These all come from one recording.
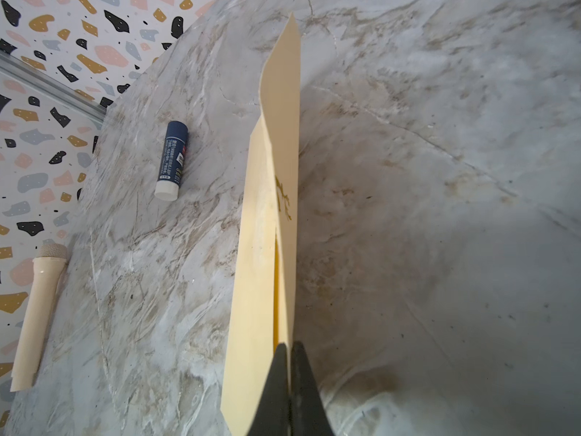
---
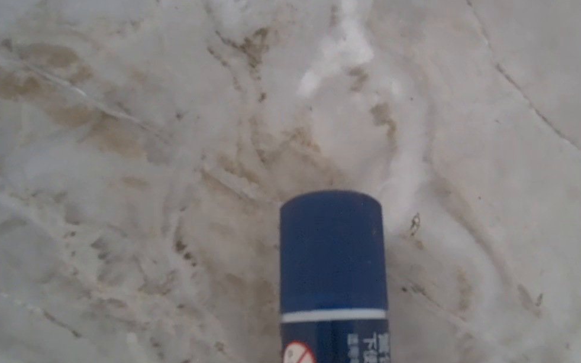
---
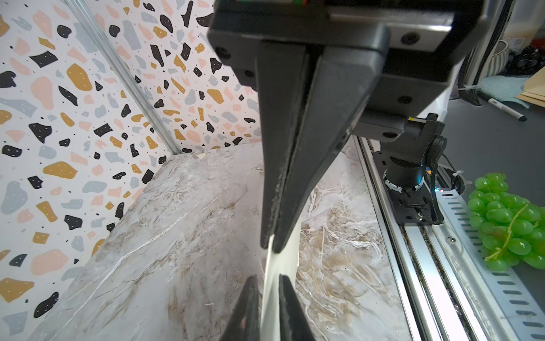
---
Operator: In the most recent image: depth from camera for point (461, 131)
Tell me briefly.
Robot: The depth is 0.463 m.
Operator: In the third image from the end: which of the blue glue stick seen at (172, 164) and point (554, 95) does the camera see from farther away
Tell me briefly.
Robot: The blue glue stick seen at (172, 164) is farther.
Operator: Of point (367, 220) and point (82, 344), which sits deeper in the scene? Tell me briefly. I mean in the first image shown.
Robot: Point (82, 344) is further away.
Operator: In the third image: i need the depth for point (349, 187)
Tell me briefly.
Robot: Depth: 0.441 m.
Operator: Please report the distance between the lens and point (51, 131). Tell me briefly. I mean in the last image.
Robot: Around 0.475 m.
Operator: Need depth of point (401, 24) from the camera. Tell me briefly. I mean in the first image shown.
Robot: It's about 0.180 m away.
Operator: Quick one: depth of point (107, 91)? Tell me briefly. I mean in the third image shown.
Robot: Maybe 0.607 m.
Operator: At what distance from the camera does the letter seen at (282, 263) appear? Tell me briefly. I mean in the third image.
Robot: Roughly 0.101 m from the viewpoint.
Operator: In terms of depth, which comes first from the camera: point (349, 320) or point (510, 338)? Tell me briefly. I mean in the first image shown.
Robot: Point (510, 338), by the look of it.
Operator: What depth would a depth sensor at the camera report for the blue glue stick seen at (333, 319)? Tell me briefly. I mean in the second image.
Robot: Roughly 0.077 m from the viewpoint.
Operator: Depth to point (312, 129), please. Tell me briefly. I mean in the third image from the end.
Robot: Looks like 0.203 m.
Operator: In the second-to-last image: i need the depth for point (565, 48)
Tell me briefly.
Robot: It's roughly 0.116 m from the lens.
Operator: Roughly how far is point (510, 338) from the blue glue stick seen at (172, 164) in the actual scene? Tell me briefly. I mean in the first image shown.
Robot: That's roughly 0.327 m.
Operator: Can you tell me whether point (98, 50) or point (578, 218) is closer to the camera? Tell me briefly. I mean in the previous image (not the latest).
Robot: Point (578, 218) is nearer.
